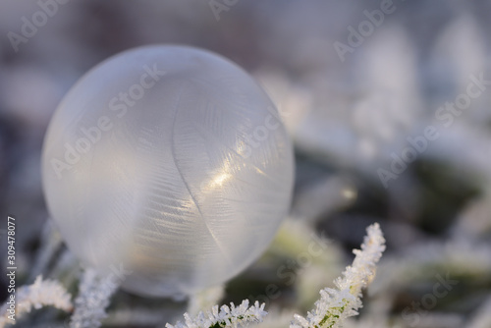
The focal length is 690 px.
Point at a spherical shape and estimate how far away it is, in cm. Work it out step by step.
Pixel: (168, 170)
Edges: (62, 101), (272, 237)
Span in the image = sqrt((272 - 62)^2 + (237 - 101)^2) = 250 px
Physical span: about 3.9 cm
Distance = focal length * physical span / span in the image = 690 * 3.9 / 250 = 10.8 cm
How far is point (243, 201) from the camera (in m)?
0.109
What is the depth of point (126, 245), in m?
0.108
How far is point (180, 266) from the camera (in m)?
0.111
